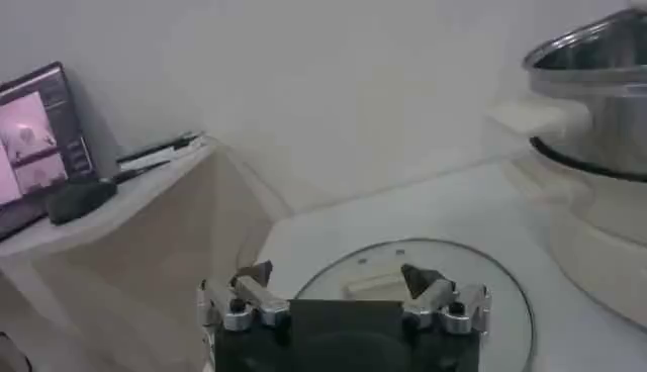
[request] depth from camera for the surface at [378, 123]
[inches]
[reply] 25.2 inches
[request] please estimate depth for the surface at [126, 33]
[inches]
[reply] 25.7 inches
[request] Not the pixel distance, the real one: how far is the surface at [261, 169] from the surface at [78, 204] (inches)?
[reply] 13.3 inches
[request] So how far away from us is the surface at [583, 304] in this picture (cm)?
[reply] 31.7 centimeters
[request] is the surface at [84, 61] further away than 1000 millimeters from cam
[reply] No
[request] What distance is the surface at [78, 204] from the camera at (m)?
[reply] 0.452 meters
